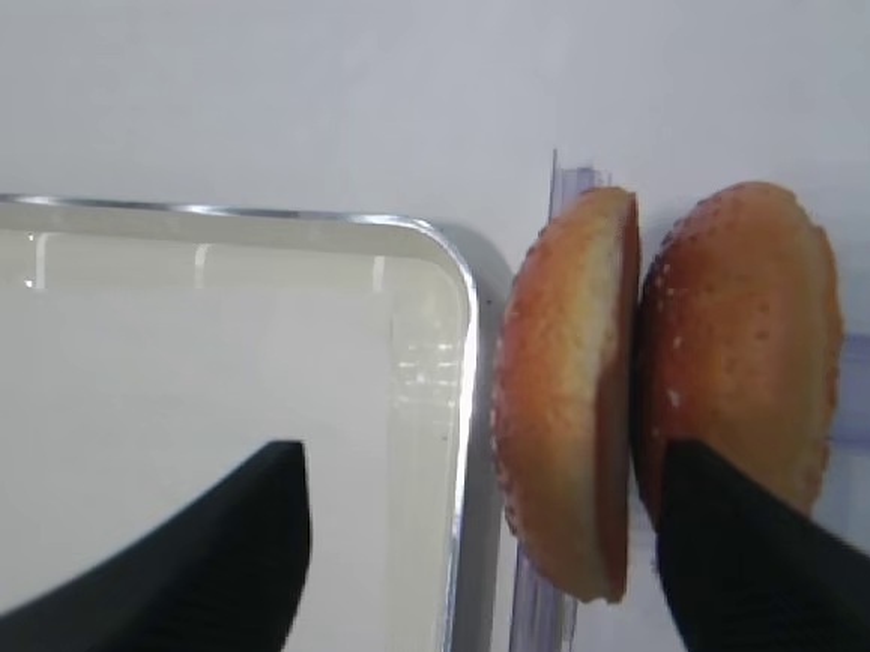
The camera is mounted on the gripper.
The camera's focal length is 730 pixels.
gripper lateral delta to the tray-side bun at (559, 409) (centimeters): 1.4 right
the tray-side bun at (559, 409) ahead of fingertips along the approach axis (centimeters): 1.1
